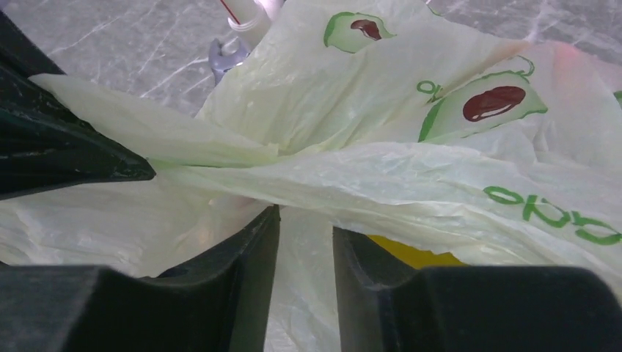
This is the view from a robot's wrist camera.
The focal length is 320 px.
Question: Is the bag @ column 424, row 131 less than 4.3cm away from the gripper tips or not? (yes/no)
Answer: no

